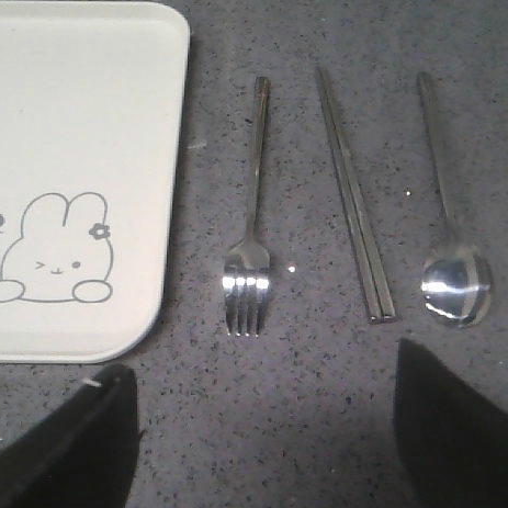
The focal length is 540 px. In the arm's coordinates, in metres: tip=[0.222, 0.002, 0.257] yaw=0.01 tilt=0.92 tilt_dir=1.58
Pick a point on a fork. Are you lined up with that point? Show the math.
Fork: at (252, 219)
Where the gripper would land if it went straight down: (275, 499)
Offset right in the picture ≈ -0.008 m
Offset up in the picture ≈ 0.146 m
Picture right, in the arm's axes = (cos(yaw), sin(yaw)) = (cos(0.01), sin(0.01)) = (1.000, 0.010)
Picture up, in the arm's axes = (-sin(yaw), cos(yaw)) = (-0.010, 1.000)
Move = offset right × picture right + offset up × picture up = -0.008 × (1.000, 0.010) + 0.146 × (-0.010, 1.000) = (-0.009, 0.146) m
Goal = tip + move = (0.222, 0.002) + (-0.009, 0.146) = (0.213, 0.148) m
Length of the move = √((-0.009)² + 0.146²) = 0.146 m
Lined up (within 0.02 m)? 0.146 ≥ 0.02, so no
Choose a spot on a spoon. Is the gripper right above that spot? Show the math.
Spoon: at (451, 230)
Where the gripper would land if it went straight down: (275, 499)
Offset right in the picture ≈ 0.105 m
Offset up in the picture ≈ 0.137 m
Picture right, in the arm's axes = (cos(yaw), sin(yaw)) = (cos(0.01), sin(0.01)) = (1.000, 0.010)
Picture up, in the arm's axes = (-sin(yaw), cos(yaw)) = (-0.010, 1.000)
Move = offset right × picture right + offset up × picture up = 0.105 × (1.000, 0.010) + 0.137 × (-0.010, 1.000) = (0.104, 0.138) m
Goal = tip + move = (0.222, 0.002) + (0.104, 0.138) = (0.326, 0.140) m
Length of the move = √(0.104² + 0.138²) = 0.173 m
Lined up (within 0.02 m)? 0.173 ≥ 0.02, so no
